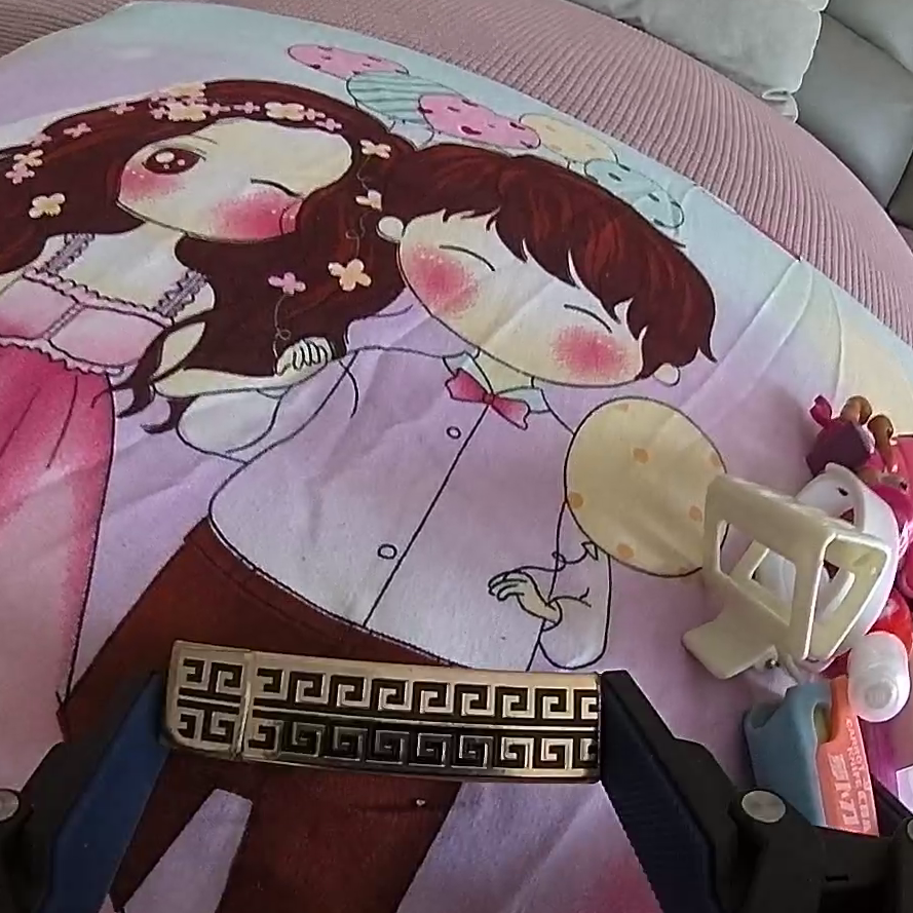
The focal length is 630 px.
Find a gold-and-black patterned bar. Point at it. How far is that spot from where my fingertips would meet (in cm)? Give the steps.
Where the fingertips would meet: pixel (372, 677), depth ≈ 13.1 cm
Gold-and-black patterned bar: pixel (235, 702), depth ≈ 10.3 cm
Forward = object depth - fingertip depth = 10.3 - 13.1 = -2.8 cm
Right of the fingertips ≈ -2.3 cm
Down from the fingertips ≈ -0.2 cm
Total distance = sqrt(forward^2 + right^2 + down^2) = sqrt((-2.8)^2 + (-2.3)^2 + (-0.2)^2) = 3.6 cm
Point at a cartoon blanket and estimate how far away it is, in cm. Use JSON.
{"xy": [201, 322], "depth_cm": 16.8}
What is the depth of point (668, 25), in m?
0.51
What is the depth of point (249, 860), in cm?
10.7
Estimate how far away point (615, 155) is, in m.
0.29
